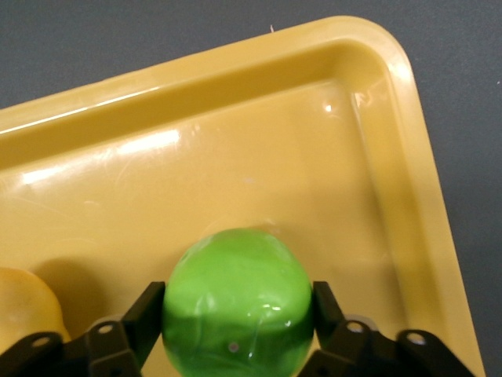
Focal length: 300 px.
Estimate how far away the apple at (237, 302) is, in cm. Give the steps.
Physical size ≈ 6.5 cm
Endpoints: (163, 302), (312, 302)
Size in pixels = 312 - 163 = 149 px
Depth = focal length · physical size / size in pixels = 300 · 6.5 / 149 = 13.1 cm
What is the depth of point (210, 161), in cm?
18.4
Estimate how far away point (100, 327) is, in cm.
11.0
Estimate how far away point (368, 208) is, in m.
0.186
